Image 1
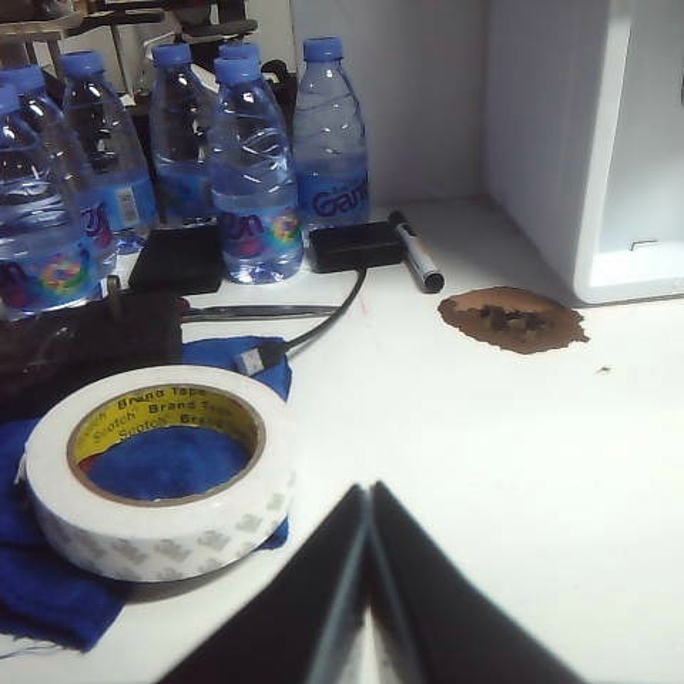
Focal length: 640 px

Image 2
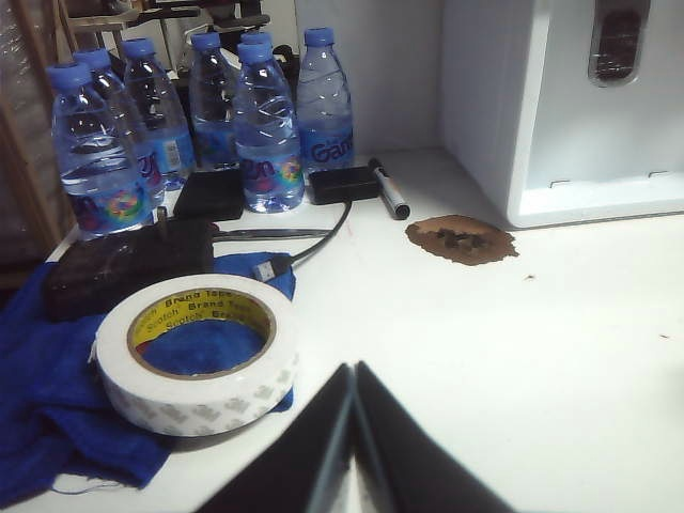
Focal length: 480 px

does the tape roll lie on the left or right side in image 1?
Left.

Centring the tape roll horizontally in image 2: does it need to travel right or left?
Right.

